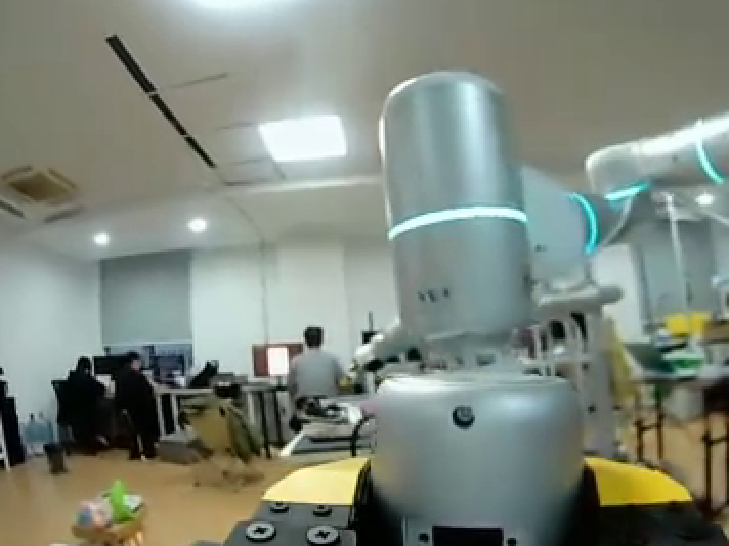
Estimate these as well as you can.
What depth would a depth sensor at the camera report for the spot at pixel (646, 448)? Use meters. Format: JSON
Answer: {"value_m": 2.29}
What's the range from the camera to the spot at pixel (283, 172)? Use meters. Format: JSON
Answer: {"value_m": 3.80}
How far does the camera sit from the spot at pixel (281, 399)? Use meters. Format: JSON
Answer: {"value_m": 4.65}
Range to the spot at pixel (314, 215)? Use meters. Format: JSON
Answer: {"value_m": 4.63}
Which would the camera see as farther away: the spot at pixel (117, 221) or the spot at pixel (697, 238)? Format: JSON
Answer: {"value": "spot at pixel (117, 221)"}
